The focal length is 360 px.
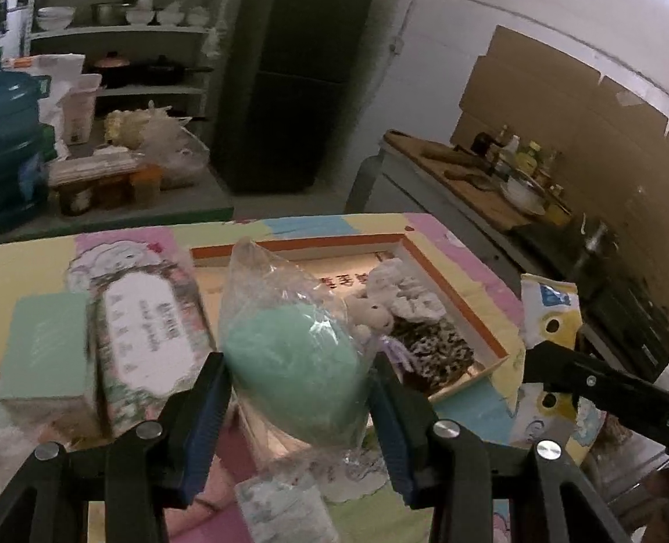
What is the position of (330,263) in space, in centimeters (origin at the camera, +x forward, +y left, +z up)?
(43.9, 0.5, 1.0)

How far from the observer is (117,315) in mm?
224

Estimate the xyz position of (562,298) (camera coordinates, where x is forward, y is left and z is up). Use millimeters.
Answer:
(177, -133, -16)

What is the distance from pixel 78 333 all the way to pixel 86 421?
0.060 m

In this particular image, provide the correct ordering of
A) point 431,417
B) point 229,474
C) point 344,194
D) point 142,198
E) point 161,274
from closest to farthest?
point 431,417
point 229,474
point 161,274
point 142,198
point 344,194

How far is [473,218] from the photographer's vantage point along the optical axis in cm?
99.4

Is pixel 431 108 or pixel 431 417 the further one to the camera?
pixel 431 108

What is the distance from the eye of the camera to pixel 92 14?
3.629ft

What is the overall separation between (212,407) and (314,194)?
225.3 cm

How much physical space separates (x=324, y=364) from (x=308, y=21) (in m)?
1.887

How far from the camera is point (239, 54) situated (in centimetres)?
166.5

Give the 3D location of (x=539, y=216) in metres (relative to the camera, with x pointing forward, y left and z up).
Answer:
(1.101, -0.728, 0.190)

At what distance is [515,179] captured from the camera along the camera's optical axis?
3.557 ft

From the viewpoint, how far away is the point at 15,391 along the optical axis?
141mm

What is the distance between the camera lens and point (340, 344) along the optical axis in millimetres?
104

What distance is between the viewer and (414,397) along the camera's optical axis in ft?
0.305

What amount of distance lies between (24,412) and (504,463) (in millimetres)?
246

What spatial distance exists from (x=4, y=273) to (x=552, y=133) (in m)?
1.640

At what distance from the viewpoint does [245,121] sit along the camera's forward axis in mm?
1720

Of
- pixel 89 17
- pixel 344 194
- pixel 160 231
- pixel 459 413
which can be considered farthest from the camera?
pixel 344 194

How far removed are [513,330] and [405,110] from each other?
1.636 meters

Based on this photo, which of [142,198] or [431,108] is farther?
[431,108]

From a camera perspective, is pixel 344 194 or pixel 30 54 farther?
pixel 344 194
